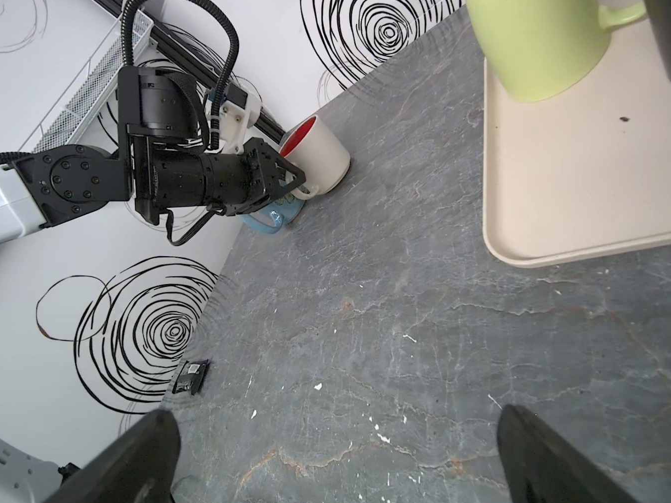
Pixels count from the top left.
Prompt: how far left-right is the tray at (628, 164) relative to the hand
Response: right 0.185m

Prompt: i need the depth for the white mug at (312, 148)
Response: around 0.468m

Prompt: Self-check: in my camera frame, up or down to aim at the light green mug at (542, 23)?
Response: up

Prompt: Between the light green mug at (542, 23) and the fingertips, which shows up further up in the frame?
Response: the light green mug at (542, 23)

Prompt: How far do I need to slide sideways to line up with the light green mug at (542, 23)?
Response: right 0.149m

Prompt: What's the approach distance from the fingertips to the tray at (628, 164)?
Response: around 0.149m

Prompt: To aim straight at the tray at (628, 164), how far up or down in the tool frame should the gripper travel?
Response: up 0.029m

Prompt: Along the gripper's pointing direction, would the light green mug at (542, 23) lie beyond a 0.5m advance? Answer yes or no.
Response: no

